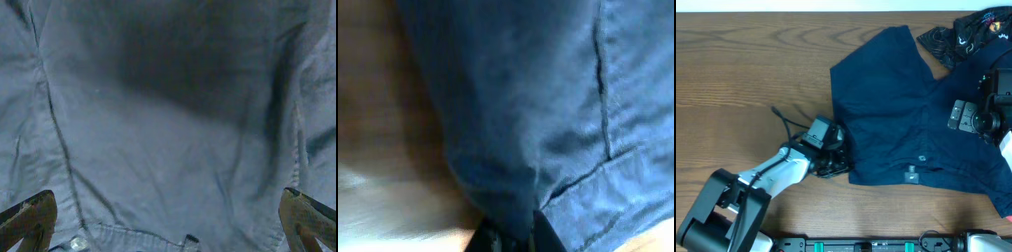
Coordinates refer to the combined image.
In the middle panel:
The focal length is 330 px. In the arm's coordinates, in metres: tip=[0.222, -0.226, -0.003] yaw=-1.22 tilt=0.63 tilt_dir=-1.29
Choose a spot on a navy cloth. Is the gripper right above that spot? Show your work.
Navy cloth: at (593, 64)
Going straight down, the gripper lands at: (490, 207)
Gap right in the picture ≈ 0.039 m
Gap up in the picture ≈ 0.040 m
Picture right, in the arm's axes = (cos(yaw), sin(yaw)) = (cos(-1.22), sin(-1.22)) = (0.344, -0.939)
Picture up, in the arm's axes = (-sin(yaw), cos(yaw)) = (0.939, 0.344)
Move = gap right × picture right + gap up × picture up = 0.039 × (0.344, -0.939) + 0.040 × (0.939, 0.344) = (0.051, -0.023) m
Goal = tip + move = (0.222, -0.226) + (0.051, -0.023) = (0.273, -0.249) m
Length of the move = √(0.051² + (-0.023)²) = 0.056 m
Lined up (within 0.02 m)? 0.056 ≥ 0.02, so no
